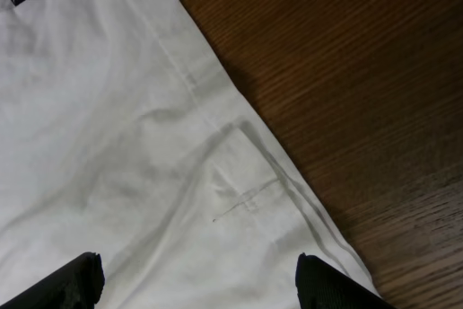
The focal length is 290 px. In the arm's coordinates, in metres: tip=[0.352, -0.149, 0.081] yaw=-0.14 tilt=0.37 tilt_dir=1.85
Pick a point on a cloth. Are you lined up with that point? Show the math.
Cloth: pixel (97, 147)
Spot straight below the gripper: (222, 202)
Error right in the picture ~ -0.085 m
Error up in the picture ~ 0.034 m
Picture right, in the arm's axes = (cos(yaw), sin(yaw)) = (cos(-0.14), sin(-0.14)) = (0.990, -0.140)
Picture up, in the arm's axes = (-sin(yaw), cos(yaw)) = (0.140, 0.990)
Move = error right * picture right + error up * picture up = -0.085 * (0.990, -0.140) + 0.034 * (0.140, 0.990) = (-0.079, 0.046) m
Goal = tip + move = (0.352, -0.149) + (-0.079, 0.046) = (0.273, -0.103) m
Distance to move = sqrt((-0.079)**2 + 0.046**2) = 0.091 m
Lined up (within 0.02 m)? 0.091 >= 0.02, so no
